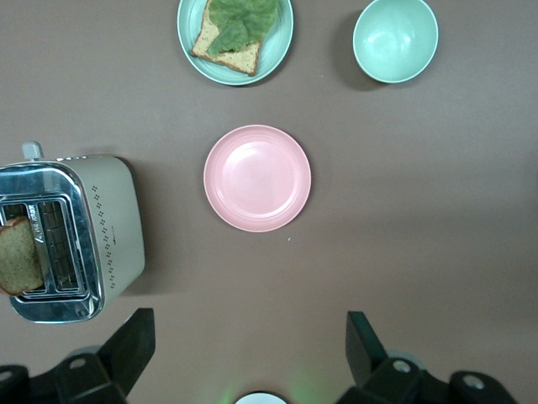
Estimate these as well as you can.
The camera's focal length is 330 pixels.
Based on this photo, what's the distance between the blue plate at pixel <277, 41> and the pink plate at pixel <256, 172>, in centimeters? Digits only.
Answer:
23.1
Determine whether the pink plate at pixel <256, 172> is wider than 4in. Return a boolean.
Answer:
True
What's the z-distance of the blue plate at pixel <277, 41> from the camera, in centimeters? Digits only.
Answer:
56.1
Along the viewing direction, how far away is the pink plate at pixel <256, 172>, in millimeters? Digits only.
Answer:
620
